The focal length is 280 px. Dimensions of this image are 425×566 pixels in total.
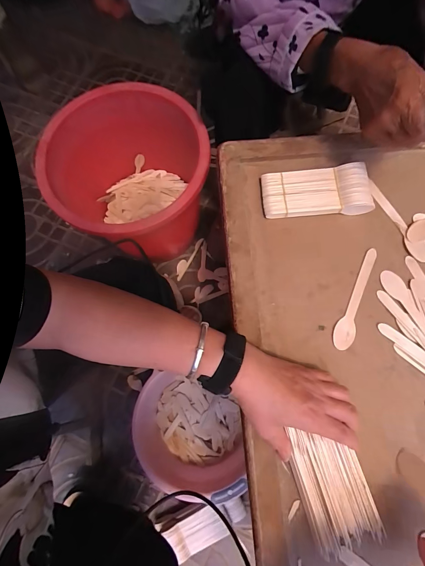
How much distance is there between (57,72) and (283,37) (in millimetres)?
1279

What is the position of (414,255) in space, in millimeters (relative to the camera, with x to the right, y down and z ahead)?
(297, -40, 412)

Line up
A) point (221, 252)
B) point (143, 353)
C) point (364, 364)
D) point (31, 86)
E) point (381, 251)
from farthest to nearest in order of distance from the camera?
point (31, 86)
point (221, 252)
point (381, 251)
point (364, 364)
point (143, 353)

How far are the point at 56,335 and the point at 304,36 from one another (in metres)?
0.48

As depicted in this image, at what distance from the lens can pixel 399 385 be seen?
0.37 m

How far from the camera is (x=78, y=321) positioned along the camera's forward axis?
27.8 centimetres

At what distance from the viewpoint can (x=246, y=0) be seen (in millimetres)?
440

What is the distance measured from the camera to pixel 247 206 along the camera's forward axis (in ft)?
1.41

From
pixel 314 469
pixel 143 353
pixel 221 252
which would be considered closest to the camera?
pixel 143 353

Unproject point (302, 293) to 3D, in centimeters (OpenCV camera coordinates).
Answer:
(12.8, 1.5, 39.8)

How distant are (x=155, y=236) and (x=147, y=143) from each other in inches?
11.19

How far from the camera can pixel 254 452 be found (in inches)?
13.33

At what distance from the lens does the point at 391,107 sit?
12.76 inches

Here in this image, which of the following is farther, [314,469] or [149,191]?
[149,191]

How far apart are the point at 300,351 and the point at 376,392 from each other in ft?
0.35

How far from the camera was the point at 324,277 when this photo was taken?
40.4 cm

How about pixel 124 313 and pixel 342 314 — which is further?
pixel 342 314

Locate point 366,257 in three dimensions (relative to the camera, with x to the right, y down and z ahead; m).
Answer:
(0.227, -0.038, 0.412)

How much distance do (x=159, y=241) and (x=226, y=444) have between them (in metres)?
0.60

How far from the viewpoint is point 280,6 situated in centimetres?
41.0

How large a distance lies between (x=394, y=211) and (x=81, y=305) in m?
0.46

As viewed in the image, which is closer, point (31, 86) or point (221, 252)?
point (221, 252)

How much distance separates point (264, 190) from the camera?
0.43m
